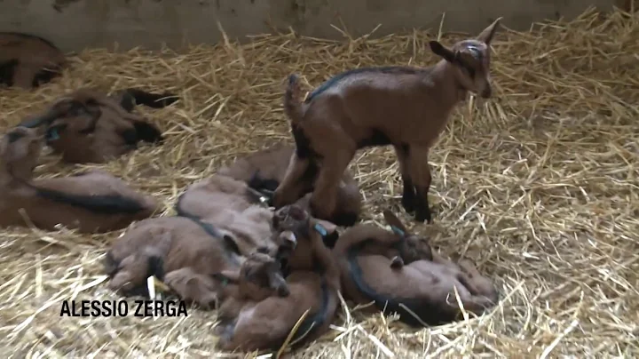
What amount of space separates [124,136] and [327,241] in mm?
1637

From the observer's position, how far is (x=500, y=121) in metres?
4.09

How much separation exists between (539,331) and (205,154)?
205 centimetres

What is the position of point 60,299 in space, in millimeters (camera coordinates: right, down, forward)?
(-978, 455, 2797)

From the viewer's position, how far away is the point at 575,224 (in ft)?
10.5

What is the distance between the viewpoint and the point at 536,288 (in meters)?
2.83

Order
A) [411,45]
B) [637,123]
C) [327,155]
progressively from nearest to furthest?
1. [327,155]
2. [637,123]
3. [411,45]

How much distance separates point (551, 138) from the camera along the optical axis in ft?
12.8

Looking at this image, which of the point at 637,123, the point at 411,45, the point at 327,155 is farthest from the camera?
the point at 411,45

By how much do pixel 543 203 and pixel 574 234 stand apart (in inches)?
10.7

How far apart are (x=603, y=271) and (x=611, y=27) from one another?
2369mm

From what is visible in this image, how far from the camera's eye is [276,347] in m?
2.45

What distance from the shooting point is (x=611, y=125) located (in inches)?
157

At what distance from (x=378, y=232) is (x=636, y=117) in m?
1.96

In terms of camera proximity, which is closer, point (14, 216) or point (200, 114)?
point (14, 216)

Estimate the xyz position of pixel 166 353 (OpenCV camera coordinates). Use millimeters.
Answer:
(-518, 587, 2502)

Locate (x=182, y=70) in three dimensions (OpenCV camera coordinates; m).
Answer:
(-0.86, -0.69, 4.66)

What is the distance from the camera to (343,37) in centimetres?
484

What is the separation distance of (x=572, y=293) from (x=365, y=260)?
791 mm

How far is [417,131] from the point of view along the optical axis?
3.04 m

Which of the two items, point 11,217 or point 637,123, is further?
point 637,123

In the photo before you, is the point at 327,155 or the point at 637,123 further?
the point at 637,123

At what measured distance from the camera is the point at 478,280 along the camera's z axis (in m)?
2.81
